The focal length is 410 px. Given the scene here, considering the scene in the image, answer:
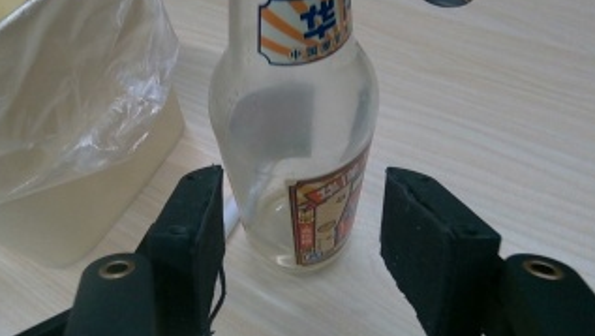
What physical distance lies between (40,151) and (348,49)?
5.66 inches

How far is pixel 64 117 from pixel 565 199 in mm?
284

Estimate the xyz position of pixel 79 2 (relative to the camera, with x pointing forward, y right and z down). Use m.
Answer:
(0.165, -0.091, -0.069)

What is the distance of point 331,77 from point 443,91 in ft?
0.697

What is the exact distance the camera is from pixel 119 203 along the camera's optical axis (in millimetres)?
250

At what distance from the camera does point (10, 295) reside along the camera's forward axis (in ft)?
0.759

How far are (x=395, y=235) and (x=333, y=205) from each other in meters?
0.071

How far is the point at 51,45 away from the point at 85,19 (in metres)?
0.020

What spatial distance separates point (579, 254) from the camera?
0.239 m

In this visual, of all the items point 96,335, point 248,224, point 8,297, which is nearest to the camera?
point 96,335

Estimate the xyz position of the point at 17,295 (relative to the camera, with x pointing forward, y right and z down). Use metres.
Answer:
(0.231, -0.168, 0.077)

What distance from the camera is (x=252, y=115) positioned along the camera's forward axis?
131 millimetres

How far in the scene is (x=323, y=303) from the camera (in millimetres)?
227

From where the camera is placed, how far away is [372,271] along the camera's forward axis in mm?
236

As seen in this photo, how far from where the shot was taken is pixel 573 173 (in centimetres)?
26.8

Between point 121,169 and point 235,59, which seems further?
point 121,169

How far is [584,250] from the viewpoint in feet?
0.790

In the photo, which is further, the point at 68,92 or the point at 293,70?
the point at 68,92

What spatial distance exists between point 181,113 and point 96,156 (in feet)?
0.333

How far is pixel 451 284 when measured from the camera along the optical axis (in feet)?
0.246

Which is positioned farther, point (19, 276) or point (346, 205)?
point (19, 276)

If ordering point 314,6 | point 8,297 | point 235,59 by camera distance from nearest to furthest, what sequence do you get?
point 314,6, point 235,59, point 8,297

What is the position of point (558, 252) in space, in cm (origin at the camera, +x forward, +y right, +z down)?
(24.0, 14.7, 4.8)
